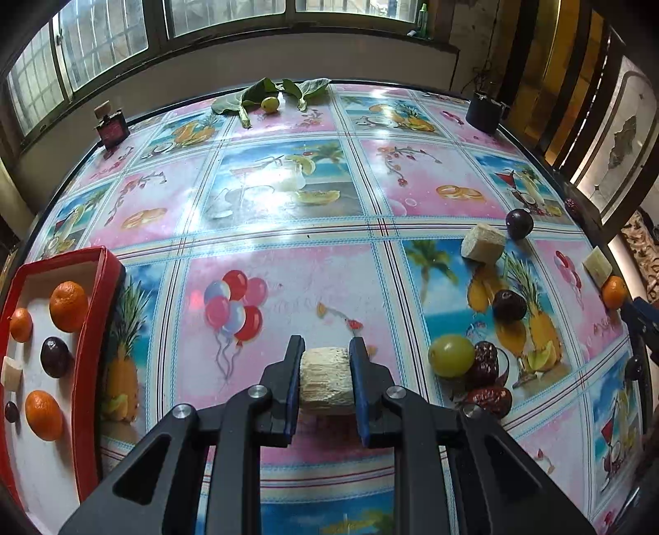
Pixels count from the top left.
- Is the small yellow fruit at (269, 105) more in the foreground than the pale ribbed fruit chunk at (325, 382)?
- No.
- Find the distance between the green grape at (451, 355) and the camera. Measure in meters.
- Close to 0.112 m.
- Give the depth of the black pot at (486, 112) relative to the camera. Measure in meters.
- Maybe 0.282 m.
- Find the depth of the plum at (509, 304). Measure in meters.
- It's 0.131 m away.
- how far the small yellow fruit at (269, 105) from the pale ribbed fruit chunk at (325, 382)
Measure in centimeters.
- 34.0 cm
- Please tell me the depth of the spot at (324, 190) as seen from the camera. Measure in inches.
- Somewhere near 7.8 in.
